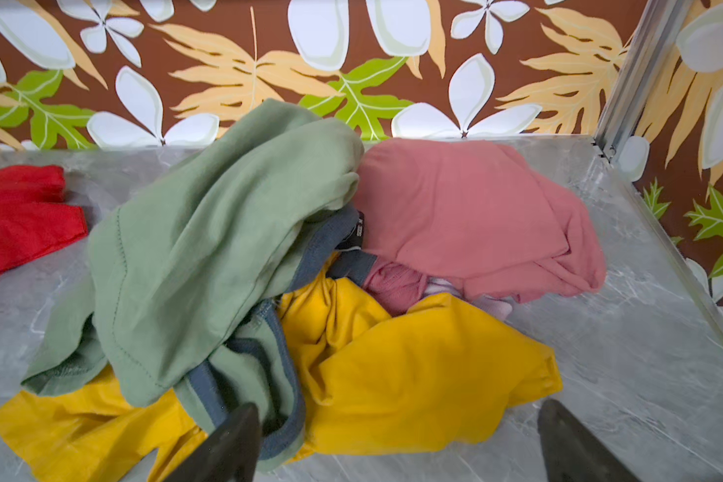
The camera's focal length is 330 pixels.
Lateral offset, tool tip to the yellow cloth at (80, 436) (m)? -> Left by 0.209 metres
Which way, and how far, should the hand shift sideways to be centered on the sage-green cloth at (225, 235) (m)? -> Left by 0.100 metres
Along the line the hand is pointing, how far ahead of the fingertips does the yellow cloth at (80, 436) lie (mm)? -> 80 millimetres
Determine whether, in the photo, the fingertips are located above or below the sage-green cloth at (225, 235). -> Below
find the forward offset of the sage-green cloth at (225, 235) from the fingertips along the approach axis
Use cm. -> 11.5 centimetres
